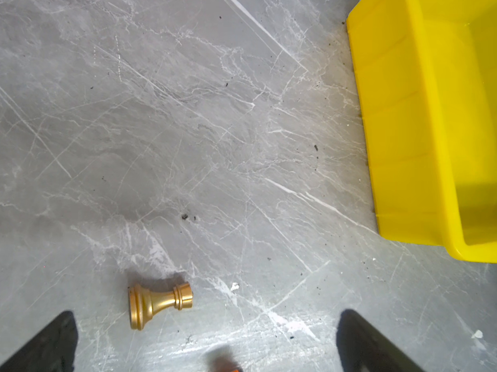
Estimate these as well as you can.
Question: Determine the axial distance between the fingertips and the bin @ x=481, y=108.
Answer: 23.4 cm

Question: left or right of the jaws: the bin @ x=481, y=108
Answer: right

